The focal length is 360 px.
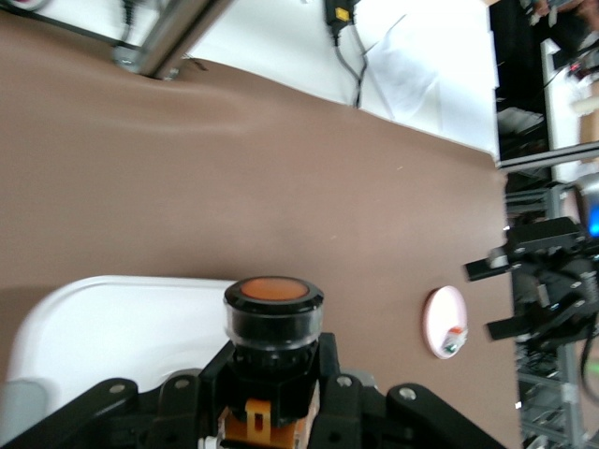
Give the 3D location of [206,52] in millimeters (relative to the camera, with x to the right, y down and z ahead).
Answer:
(-156, -285, 584)

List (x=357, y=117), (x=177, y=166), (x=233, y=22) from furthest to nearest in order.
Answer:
1. (x=357, y=117)
2. (x=233, y=22)
3. (x=177, y=166)

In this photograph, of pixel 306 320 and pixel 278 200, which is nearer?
pixel 306 320

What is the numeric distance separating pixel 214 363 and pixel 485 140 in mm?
1285

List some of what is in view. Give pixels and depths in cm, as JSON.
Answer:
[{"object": "pink plate", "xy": [444, 323], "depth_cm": 95.2}, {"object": "switch", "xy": [273, 323], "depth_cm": 11.6}, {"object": "box", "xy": [102, 326], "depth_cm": 32.7}]

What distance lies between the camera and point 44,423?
9.6 centimetres

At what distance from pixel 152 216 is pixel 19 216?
0.15 meters

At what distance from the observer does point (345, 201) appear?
75.6cm

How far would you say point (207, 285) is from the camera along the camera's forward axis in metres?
0.40

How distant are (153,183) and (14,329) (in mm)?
238

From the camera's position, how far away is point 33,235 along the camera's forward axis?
424mm

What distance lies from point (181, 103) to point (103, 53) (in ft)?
0.37

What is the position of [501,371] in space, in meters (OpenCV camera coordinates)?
(0.641, 0.462, 1.159)

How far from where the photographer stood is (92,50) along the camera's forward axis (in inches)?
18.66

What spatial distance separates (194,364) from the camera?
1.249ft

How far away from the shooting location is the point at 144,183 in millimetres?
507

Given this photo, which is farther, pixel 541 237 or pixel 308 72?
pixel 308 72

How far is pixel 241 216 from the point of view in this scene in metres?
0.60
